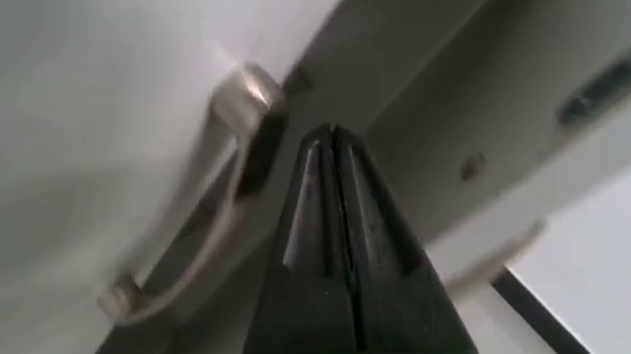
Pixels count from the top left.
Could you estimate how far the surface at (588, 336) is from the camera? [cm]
around 154.8 cm
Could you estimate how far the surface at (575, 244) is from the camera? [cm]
around 141.8 cm
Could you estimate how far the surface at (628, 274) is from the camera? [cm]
around 142.4 cm
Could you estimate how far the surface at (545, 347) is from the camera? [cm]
around 153.2 cm
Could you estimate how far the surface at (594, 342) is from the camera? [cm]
around 154.2 cm
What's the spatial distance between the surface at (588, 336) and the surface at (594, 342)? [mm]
around 25 mm
